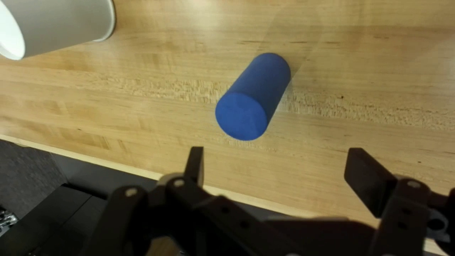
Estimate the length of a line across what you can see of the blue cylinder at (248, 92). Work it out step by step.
True size ≈ 3.4 cm
Edges: (232, 84), (276, 106)
Apparent size = √((276 − 232)² + (106 − 84)²) = 49 px
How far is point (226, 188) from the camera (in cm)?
33.5
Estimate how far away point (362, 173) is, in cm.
14.3
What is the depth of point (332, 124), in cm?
23.0
